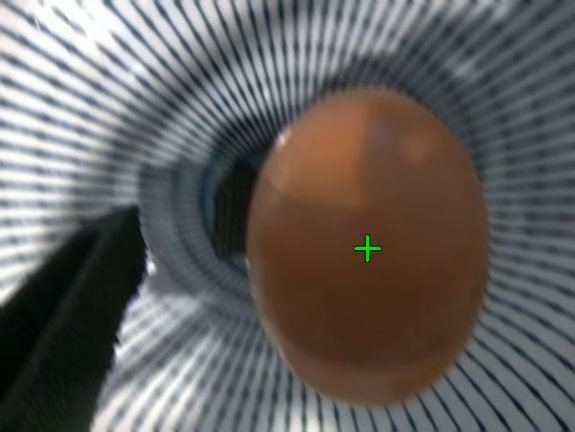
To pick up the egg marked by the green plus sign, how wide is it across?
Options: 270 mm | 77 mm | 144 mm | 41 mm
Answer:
41 mm
